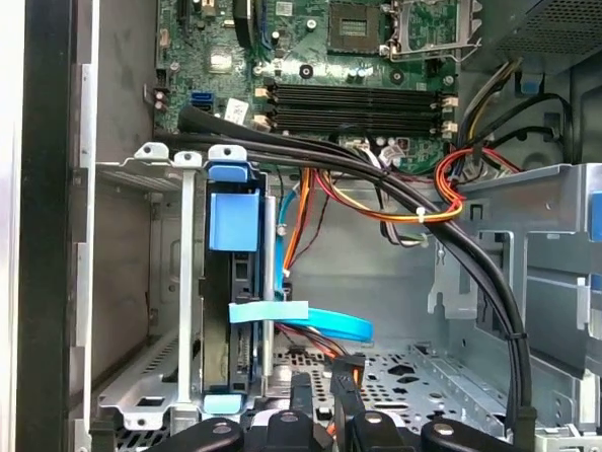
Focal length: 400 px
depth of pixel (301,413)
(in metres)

approx. 0.112 metres

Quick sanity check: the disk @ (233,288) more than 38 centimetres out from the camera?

no

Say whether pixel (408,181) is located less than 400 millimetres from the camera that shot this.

yes

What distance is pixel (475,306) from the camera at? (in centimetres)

approx. 29.0 centimetres

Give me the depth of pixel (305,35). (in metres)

approx. 0.327 metres

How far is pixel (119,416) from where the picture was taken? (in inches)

approx. 6.9 inches

